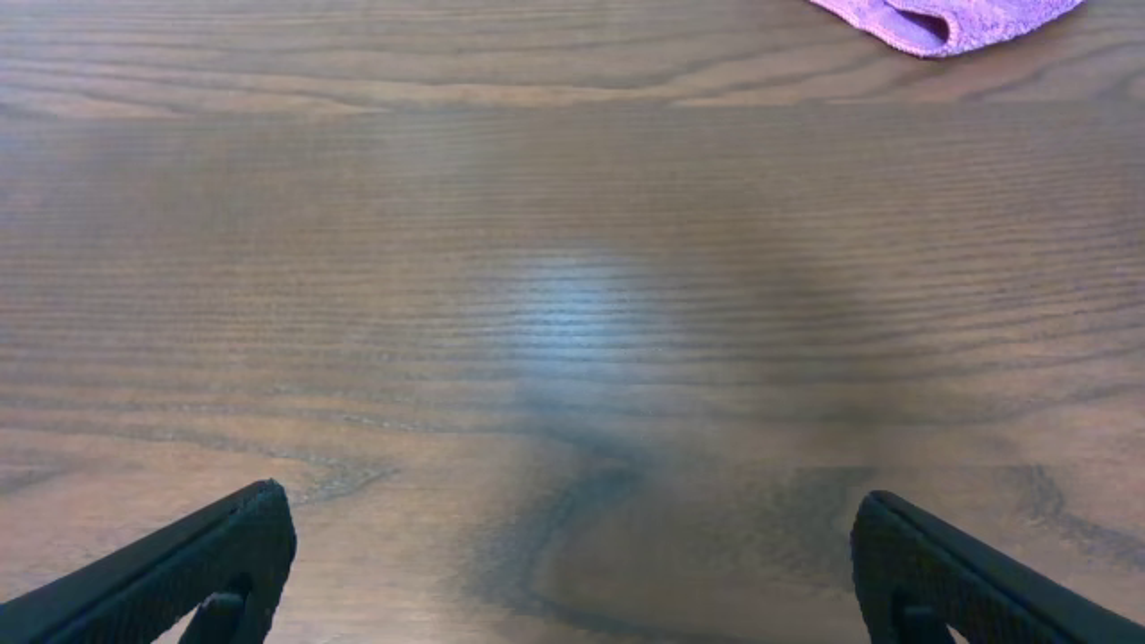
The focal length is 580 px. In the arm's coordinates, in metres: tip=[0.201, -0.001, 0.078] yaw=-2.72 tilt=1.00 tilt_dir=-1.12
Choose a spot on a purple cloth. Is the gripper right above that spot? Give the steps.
Purple cloth: pixel (932, 27)
Where the gripper would land: (581, 603)
Gap right in the picture: about 0.184 m
Gap up in the picture: about 0.271 m
Picture right, in the arm's axes = (cos(yaw), sin(yaw)) = (cos(-2.72), sin(-2.72)) = (-0.912, -0.409)
Picture up, in the arm's axes = (-sin(yaw), cos(yaw)) = (0.409, -0.912)
Move = gap right * picture right + gap up * picture up = 0.184 * (-0.912, -0.409) + 0.271 * (0.409, -0.912) = (-0.057, -0.322) m
New position = tip + move = (0.201, -0.001) + (-0.057, -0.322) = (0.144, -0.323) m
Distance to move = sqrt((-0.057)^2 + (-0.322)^2) = 0.327 m
Lined up (within 0.02 m)? 0.327 >= 0.02, so no
